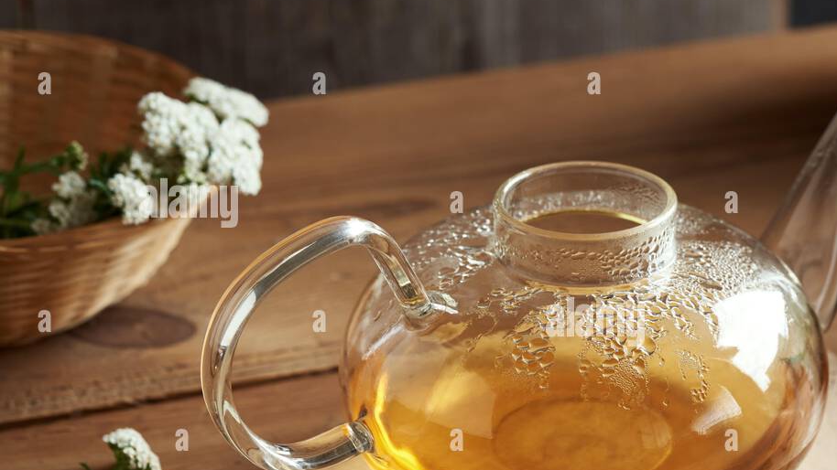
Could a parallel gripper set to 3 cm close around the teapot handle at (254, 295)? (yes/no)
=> no
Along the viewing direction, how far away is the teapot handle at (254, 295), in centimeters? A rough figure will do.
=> It's about 62 cm away.
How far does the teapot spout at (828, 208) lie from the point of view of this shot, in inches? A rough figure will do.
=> I'd say 29 in.
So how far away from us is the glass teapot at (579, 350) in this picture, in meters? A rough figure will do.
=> I'd estimate 0.65 m.
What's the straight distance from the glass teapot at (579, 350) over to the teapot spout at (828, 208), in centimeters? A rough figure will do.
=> It comes to 14 cm.
